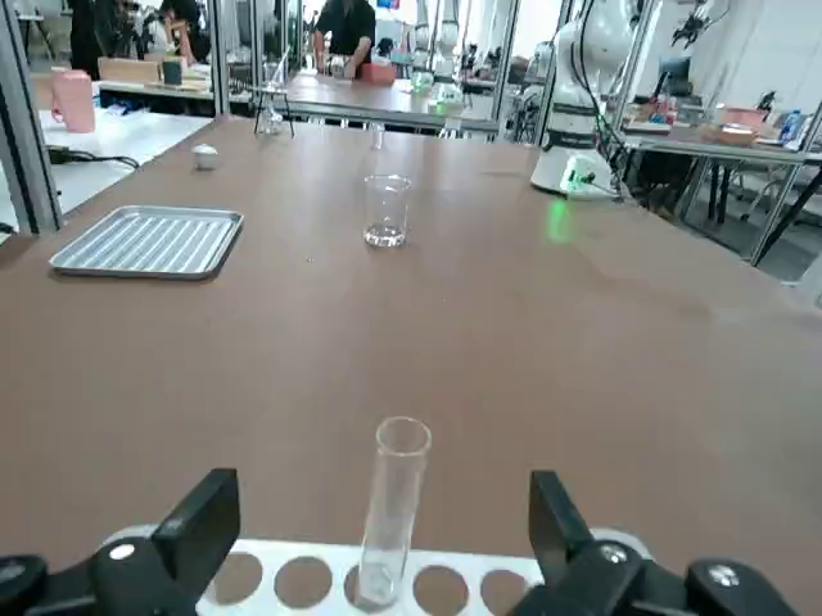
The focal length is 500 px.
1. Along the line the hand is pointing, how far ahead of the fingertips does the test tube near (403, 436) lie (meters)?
That'd be 0.015m.
